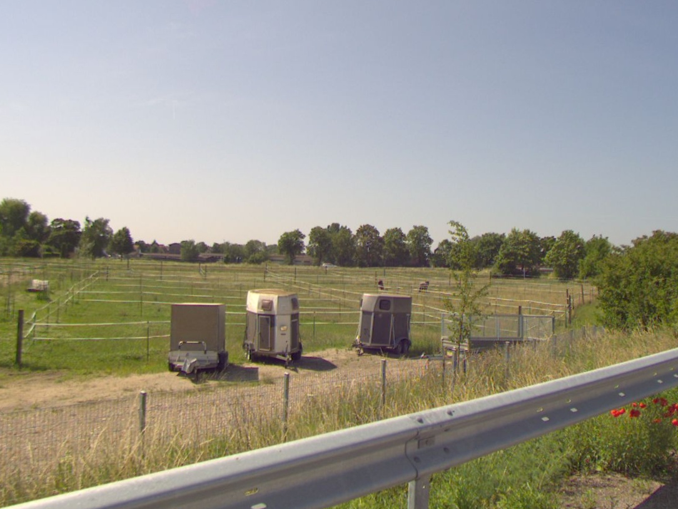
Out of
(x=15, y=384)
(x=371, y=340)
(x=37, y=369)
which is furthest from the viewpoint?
(x=371, y=340)

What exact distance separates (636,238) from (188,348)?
26598 millimetres

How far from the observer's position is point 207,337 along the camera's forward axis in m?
21.5

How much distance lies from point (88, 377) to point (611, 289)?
75.3ft

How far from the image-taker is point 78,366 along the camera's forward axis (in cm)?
2328

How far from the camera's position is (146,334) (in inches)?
1153

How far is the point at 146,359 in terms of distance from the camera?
24.9 meters

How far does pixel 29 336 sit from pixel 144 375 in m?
11.1

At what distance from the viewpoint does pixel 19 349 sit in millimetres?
25326

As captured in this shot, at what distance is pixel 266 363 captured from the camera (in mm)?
24802

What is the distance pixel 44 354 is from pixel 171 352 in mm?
6861

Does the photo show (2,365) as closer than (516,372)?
No

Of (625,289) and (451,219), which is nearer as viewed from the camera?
(451,219)

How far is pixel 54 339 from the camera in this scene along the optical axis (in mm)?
28130

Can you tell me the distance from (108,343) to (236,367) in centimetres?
815

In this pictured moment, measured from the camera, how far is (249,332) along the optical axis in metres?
26.6

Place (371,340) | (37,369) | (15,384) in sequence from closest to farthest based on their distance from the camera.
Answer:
(15,384), (37,369), (371,340)

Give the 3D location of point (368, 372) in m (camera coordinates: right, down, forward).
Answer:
(1.13, 4.25, 23.36)

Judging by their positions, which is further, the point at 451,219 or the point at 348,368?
the point at 348,368

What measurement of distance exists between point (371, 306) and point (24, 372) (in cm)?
1430

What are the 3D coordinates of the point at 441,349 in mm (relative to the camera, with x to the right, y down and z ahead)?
(4148, 3685, 24975)

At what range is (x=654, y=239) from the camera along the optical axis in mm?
30308

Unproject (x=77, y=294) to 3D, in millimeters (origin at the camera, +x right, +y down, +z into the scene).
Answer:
(-22054, 3237, 52927)
